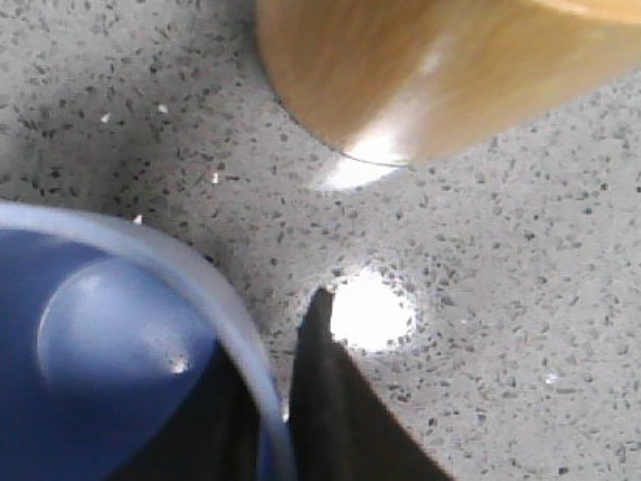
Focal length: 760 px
The distance between the lens and point (0, 384) is 156 mm.
The picture puts point (146, 470) at a depth of 76 mm.
A string stretched from point (90, 275) to point (595, 124) would measure 145 mm.
The estimated depth of point (463, 22) from the camera is 93 mm.
Looking through the camera, point (595, 124) is about 221 mm away.
